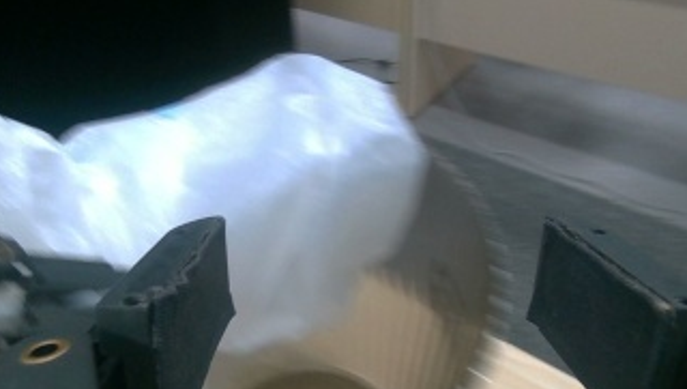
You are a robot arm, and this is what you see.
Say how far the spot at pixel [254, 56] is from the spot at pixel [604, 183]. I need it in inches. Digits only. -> 46.9
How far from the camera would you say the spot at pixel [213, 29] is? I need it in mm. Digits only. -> 1356
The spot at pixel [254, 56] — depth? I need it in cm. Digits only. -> 148.8
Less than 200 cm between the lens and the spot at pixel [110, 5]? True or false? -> True
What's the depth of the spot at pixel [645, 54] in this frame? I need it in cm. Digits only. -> 124.7
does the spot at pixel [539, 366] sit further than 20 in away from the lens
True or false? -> False
